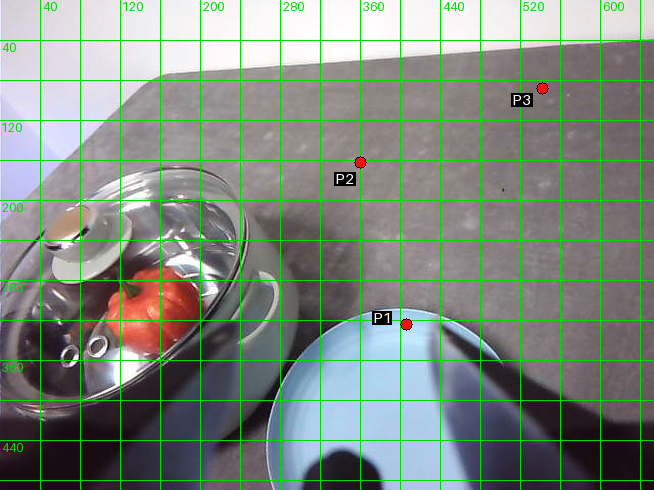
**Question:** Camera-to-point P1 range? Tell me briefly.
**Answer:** Roughly 416 mm from the viewpoint.

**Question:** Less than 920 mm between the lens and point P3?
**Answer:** Yes.

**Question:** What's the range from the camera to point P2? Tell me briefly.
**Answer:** About 611 mm from the camera.

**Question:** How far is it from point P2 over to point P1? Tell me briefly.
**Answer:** ~268 mm

